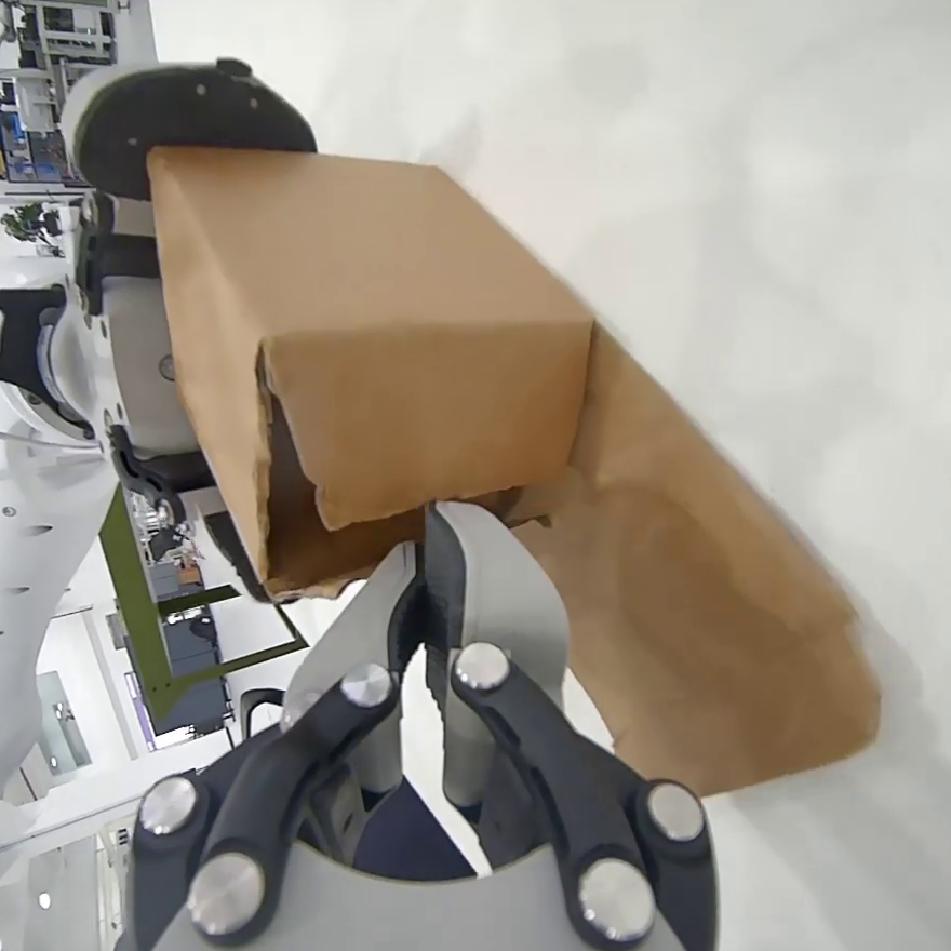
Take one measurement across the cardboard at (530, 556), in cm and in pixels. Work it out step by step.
Physical size ≈ 19.9 cm
Endpoints: (149, 164), (751, 783)
Apparent size = √((751 − 149)² + (783 − 164)²) = 863 px
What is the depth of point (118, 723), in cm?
555.1
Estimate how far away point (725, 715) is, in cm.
11.1
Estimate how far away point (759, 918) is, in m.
0.117
